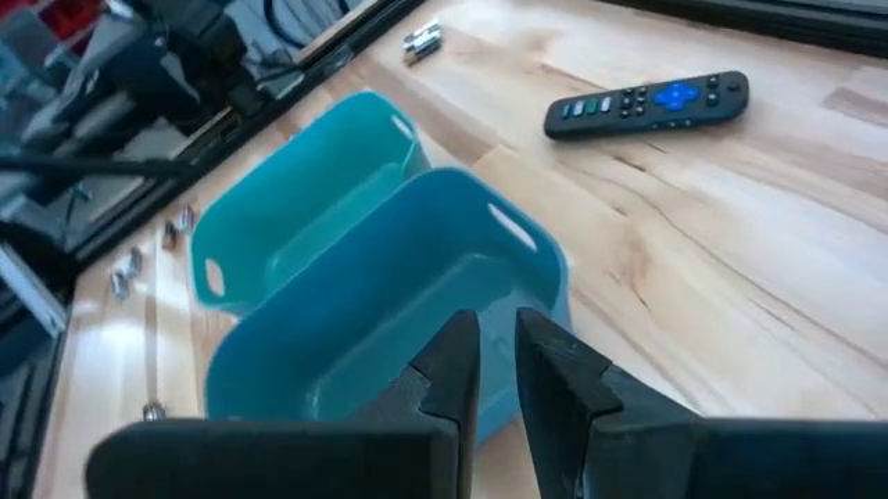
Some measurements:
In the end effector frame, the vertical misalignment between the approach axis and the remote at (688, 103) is 45 millimeters up.
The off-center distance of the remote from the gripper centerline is 153 millimeters to the right.
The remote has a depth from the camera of 308 millimeters.
